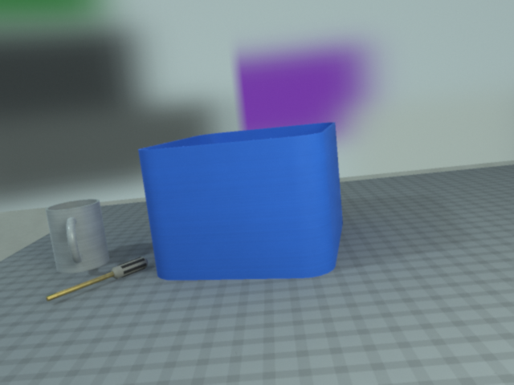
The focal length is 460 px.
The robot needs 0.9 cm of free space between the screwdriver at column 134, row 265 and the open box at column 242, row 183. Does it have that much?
Yes
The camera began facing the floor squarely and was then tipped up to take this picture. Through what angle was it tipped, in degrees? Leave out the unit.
80
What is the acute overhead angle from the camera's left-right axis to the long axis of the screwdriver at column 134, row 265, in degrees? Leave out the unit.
49
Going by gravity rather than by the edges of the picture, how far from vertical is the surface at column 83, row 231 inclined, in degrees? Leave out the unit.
0
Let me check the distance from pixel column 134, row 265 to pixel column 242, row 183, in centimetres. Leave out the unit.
18.3
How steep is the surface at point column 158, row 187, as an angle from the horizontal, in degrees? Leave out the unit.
90
